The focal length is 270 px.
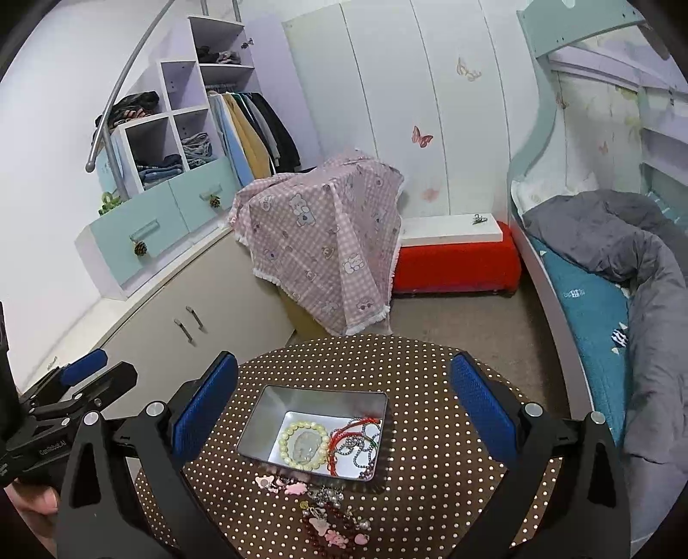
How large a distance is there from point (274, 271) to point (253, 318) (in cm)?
23.0

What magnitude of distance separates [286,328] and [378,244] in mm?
638

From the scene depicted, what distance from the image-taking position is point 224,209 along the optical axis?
108.1cm

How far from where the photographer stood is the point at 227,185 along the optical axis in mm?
1083

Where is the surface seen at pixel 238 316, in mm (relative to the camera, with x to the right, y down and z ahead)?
(-436, 152, 1042)

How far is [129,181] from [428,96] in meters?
1.460

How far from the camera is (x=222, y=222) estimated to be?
106.7 centimetres

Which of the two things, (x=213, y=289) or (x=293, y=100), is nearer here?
(x=213, y=289)

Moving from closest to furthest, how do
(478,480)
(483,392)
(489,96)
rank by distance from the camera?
1. (483,392)
2. (478,480)
3. (489,96)

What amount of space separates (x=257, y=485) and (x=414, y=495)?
0.175 m

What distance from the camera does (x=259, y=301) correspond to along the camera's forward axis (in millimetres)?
1177

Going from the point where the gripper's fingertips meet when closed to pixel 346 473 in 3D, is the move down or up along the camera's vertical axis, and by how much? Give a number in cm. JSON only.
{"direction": "down", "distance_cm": 17.0}

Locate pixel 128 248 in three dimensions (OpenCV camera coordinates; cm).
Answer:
(-71.5, -10.5, 67.2)

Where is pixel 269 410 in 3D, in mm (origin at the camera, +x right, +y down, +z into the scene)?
(-85, 152, 275)

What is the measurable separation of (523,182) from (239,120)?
153.5 cm

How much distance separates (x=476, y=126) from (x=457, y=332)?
43.85 inches

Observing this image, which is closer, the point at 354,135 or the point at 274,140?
the point at 274,140

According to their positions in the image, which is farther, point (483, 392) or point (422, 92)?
point (422, 92)

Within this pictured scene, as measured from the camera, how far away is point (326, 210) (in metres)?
0.923

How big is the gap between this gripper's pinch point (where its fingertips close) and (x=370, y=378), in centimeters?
22.9

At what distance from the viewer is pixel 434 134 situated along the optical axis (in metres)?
1.254

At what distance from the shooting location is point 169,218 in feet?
2.700

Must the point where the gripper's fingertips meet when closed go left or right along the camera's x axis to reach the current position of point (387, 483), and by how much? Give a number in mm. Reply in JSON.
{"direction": "right", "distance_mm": 45}

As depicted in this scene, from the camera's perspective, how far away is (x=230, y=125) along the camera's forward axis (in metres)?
1.010

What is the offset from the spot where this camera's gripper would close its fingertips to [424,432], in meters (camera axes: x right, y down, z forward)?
(0.089, 0.132, 0.119)

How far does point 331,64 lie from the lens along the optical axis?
3.784 feet

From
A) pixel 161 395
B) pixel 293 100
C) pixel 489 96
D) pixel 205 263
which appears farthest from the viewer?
pixel 293 100
